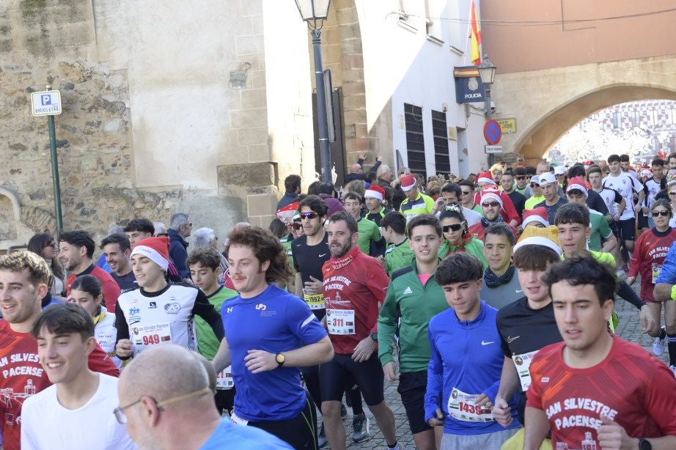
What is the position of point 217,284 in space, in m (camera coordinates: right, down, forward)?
(-0.87, 0.43, 8.05)

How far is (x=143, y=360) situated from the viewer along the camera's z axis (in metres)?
3.09

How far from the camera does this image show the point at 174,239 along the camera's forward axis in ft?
39.8

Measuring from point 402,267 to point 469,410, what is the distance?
3126mm

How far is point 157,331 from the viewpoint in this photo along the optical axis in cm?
698

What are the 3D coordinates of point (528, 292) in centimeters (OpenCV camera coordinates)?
(92, 32, 529)

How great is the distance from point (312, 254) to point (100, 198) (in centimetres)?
921

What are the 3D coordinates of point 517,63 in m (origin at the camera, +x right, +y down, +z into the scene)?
(5.99, -5.39, 36.90)

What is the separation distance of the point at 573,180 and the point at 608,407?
1176cm

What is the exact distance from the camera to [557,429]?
3989 mm

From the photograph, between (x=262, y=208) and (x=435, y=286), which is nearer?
(x=435, y=286)

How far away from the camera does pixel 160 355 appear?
121 inches

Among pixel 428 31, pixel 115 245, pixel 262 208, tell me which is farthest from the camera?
pixel 428 31

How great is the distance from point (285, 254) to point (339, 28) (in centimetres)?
1651

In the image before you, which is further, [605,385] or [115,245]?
[115,245]

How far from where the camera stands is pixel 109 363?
198 inches

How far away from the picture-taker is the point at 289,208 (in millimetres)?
12820

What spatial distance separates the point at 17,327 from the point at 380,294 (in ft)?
10.6

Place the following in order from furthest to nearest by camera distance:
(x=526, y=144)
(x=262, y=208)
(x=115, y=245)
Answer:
(x=526, y=144), (x=262, y=208), (x=115, y=245)

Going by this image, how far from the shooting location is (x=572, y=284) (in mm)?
4041

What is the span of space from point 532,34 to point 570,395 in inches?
1336

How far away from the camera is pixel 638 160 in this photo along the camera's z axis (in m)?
42.8

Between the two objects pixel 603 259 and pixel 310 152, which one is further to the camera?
pixel 310 152
